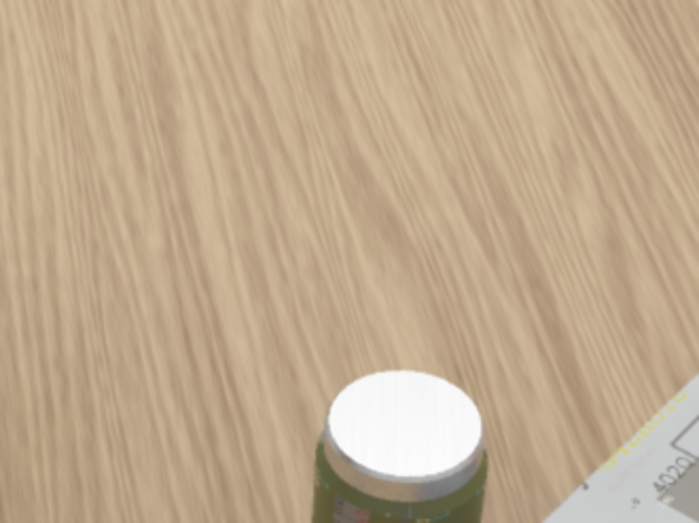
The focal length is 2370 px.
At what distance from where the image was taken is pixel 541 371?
3.803 ft

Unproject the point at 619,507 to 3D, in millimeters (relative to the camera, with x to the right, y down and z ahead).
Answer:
(113, 103, 1002)

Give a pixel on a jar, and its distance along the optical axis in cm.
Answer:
(397, 498), 97.2 cm

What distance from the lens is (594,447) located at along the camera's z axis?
112.0 cm

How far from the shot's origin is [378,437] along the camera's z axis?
983 mm

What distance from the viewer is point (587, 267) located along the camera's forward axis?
122.1 cm

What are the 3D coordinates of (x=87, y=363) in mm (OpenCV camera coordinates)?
(-127, 49, 1147)

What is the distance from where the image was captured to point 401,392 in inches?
39.54

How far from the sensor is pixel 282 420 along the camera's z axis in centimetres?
112.4

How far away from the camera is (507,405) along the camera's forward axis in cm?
113.9

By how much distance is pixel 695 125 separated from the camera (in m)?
1.319
